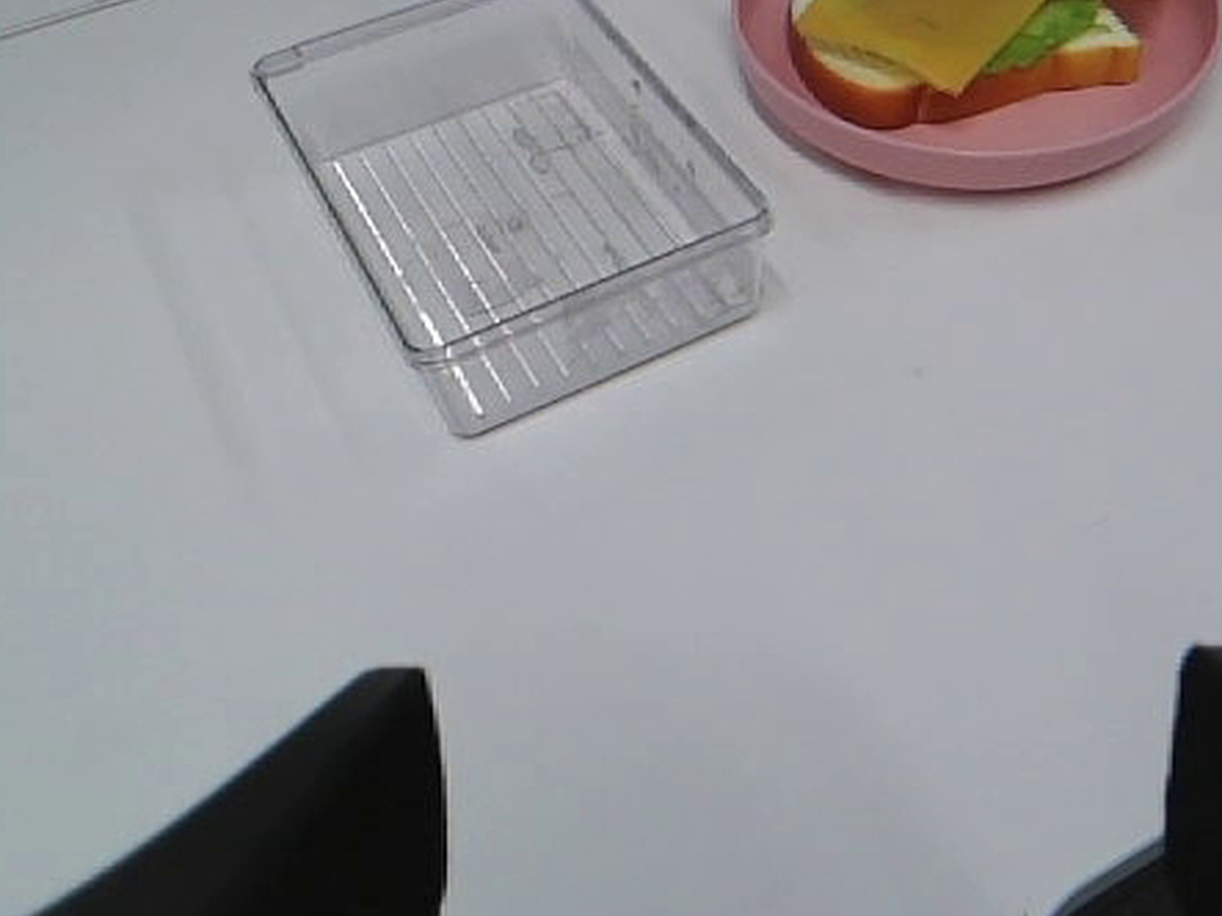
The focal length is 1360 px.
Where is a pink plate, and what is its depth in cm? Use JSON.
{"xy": [1060, 136], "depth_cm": 56.3}
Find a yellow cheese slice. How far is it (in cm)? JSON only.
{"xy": [930, 6], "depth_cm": 57.7}
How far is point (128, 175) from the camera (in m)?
0.57
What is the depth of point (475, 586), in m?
0.43
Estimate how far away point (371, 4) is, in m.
0.65
